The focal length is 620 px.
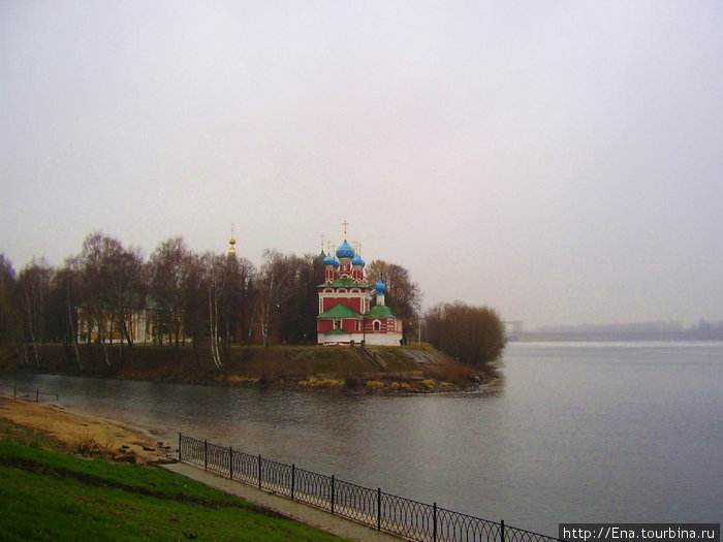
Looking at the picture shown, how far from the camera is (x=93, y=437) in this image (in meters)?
21.8

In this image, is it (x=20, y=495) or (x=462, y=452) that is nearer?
(x=20, y=495)

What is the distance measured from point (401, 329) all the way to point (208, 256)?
74.4 feet

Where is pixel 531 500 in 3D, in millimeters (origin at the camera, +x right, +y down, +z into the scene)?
(5170, 6978, 18922)

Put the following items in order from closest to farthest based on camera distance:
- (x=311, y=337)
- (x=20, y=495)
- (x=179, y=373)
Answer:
(x=20, y=495), (x=179, y=373), (x=311, y=337)

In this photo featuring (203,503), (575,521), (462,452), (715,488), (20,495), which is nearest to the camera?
(20,495)

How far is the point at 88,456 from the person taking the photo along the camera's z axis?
1838 cm

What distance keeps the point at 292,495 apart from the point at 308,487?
357 centimetres

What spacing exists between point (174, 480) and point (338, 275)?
5464 centimetres

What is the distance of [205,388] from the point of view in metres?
51.3

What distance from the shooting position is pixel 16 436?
18.4m

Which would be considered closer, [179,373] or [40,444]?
[40,444]

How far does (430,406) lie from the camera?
1596 inches

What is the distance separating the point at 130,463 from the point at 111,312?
48120mm

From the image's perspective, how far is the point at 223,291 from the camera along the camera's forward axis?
194ft

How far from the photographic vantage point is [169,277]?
60.8 m

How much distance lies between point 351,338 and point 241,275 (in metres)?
13.2

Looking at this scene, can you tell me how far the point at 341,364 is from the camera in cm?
5488

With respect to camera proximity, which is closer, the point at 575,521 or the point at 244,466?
the point at 575,521

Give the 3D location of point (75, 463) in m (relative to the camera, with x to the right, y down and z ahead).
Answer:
(-6.66, 4.48, 14.51)

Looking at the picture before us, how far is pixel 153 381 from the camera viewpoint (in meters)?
57.2

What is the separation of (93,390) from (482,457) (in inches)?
1376

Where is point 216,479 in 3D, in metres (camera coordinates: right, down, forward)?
(-4.01, 5.77, 17.19)
